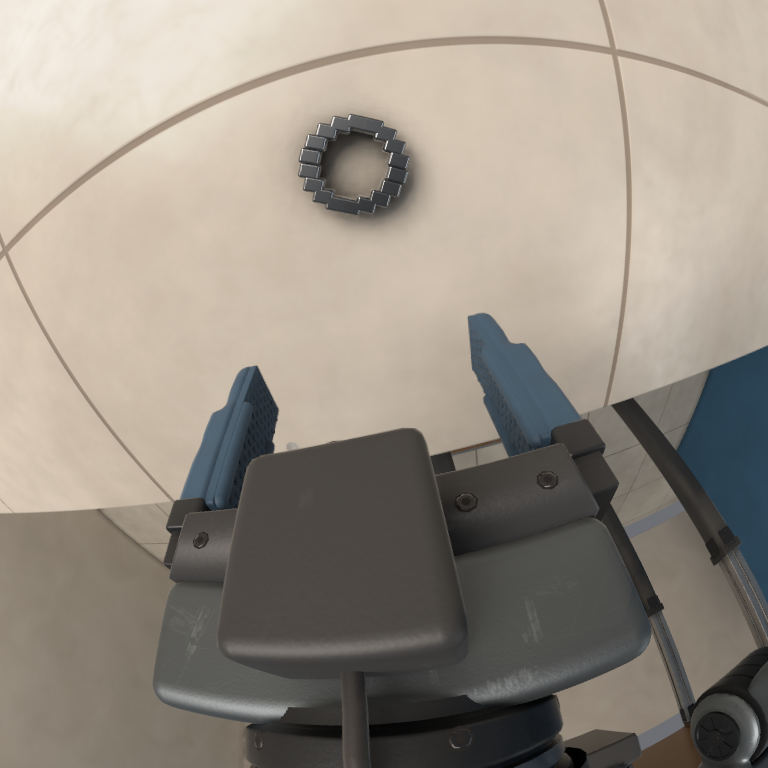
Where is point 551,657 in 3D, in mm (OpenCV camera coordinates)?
(26, 42, 38)

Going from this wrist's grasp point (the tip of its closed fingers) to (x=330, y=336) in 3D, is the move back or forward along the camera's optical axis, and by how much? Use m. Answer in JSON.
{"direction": "forward", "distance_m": 0.141}

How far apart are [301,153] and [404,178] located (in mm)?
71

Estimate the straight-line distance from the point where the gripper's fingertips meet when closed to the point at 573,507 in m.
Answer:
0.11

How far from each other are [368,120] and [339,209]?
0.214 ft

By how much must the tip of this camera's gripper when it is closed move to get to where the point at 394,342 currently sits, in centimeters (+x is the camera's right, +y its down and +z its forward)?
(1.7, -2.8, 15.0)

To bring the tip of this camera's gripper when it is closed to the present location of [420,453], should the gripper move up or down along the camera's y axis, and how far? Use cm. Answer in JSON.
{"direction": "down", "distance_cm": 1.9}

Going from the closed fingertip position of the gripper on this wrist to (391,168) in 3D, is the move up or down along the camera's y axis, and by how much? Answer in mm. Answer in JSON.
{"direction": "up", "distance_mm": 134}

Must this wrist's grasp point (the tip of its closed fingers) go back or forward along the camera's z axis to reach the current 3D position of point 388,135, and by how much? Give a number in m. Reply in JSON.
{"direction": "forward", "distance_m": 0.032}

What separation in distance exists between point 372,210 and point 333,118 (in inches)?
2.77

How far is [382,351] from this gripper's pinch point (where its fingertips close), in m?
0.16

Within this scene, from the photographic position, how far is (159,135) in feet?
0.59

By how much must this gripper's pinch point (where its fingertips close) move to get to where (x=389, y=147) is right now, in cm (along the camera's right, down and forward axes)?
(1.1, -14.6, 3.7)

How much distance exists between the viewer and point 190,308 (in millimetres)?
268

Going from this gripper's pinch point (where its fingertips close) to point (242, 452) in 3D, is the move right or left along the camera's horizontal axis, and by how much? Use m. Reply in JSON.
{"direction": "left", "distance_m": 0.043}

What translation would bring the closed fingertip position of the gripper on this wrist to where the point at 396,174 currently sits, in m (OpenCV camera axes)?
(0.016, -0.131, 0.049)

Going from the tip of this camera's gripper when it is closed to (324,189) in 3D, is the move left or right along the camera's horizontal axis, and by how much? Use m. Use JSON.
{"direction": "left", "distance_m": 0.032}

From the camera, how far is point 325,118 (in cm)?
19.4

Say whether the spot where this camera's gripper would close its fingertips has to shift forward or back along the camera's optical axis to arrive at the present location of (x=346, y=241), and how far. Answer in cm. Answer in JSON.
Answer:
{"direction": "forward", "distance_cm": 9.4}

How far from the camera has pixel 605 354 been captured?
337mm
